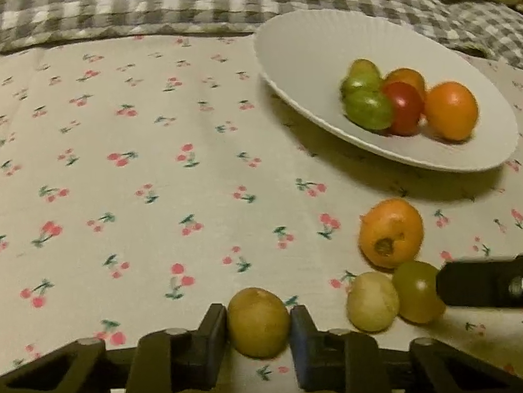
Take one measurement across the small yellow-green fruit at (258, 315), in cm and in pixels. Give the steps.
Real size ≈ 2.9 cm
Opposite edges: (258, 288), (258, 359)
Apparent size = 359 - 288 = 71 px
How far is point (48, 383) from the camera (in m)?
0.08
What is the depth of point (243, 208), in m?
0.22
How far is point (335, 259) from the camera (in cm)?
20.6
